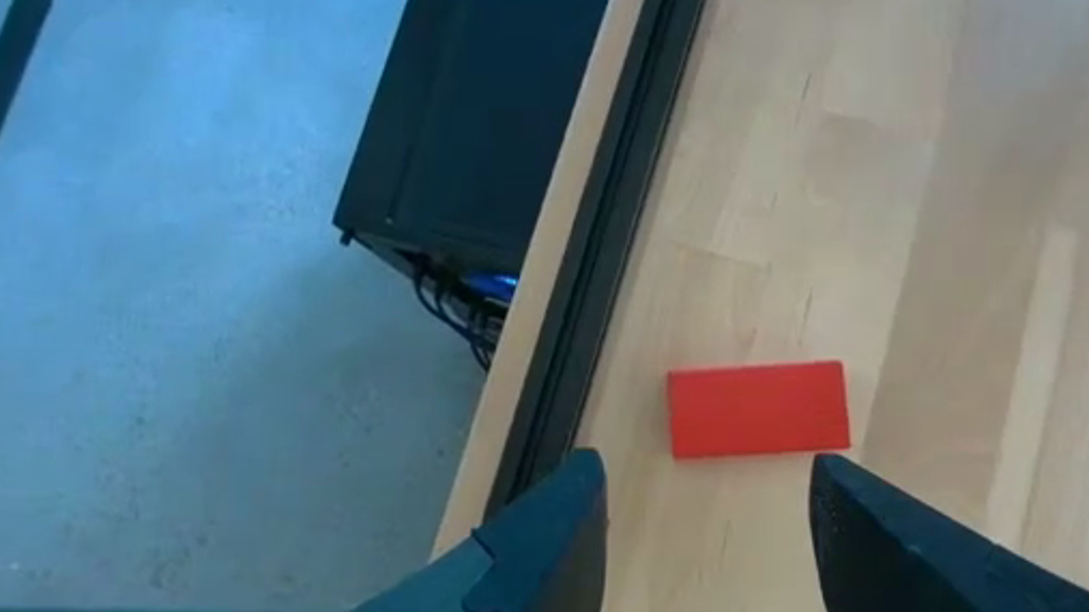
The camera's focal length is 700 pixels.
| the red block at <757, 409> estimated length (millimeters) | 61 |
